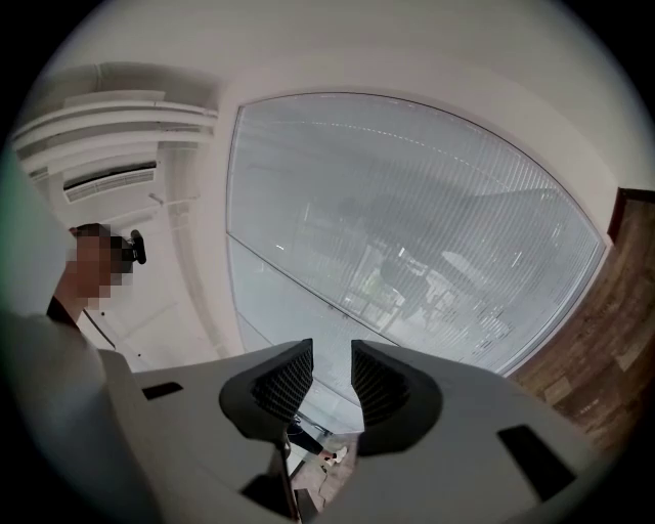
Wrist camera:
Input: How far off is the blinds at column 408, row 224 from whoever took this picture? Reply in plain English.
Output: 0.517 m, roughly.
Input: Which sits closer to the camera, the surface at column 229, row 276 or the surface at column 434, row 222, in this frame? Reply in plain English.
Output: The surface at column 434, row 222 sits closer.
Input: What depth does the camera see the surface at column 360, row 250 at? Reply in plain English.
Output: Maybe 0.637 m.
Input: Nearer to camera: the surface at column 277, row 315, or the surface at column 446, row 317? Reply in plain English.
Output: That would be the surface at column 446, row 317.
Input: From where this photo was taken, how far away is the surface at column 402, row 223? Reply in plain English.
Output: 0.526 m from the camera.
